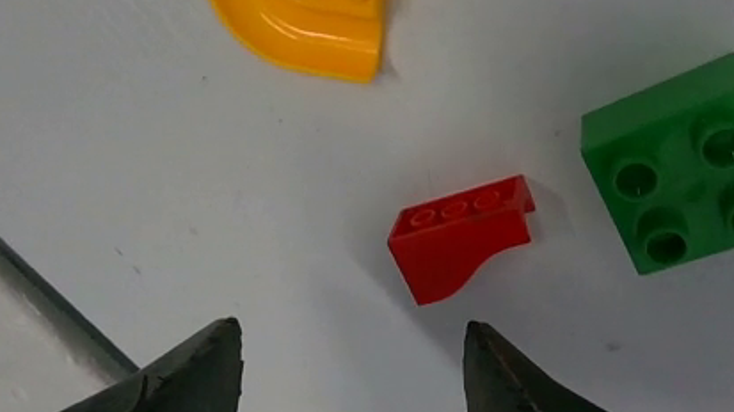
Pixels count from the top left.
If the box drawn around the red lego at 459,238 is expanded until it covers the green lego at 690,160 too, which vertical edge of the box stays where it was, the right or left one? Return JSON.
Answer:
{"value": "left"}
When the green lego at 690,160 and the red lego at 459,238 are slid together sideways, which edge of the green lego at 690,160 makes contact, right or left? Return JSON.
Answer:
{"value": "left"}
